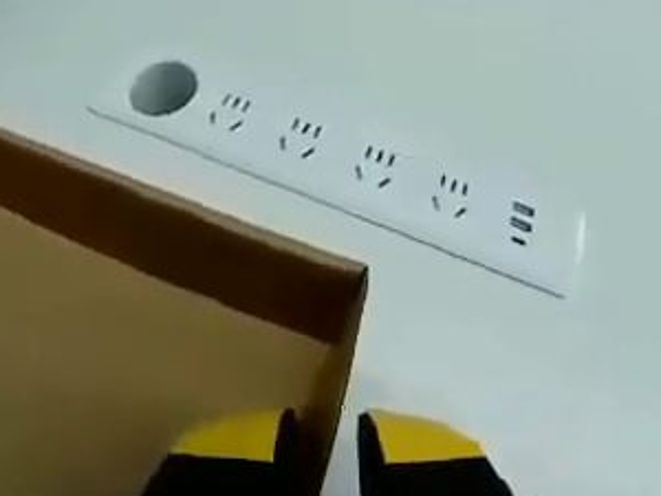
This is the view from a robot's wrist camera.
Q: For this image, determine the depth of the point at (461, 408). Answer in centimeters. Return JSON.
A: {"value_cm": 20.5}
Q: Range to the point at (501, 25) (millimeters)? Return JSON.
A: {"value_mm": 301}
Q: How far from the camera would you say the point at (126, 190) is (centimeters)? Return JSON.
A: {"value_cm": 12.8}
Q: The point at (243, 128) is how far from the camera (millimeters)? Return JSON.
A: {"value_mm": 244}
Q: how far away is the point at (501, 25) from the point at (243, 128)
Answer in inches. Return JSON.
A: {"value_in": 8.3}
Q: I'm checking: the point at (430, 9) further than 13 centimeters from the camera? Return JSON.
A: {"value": true}
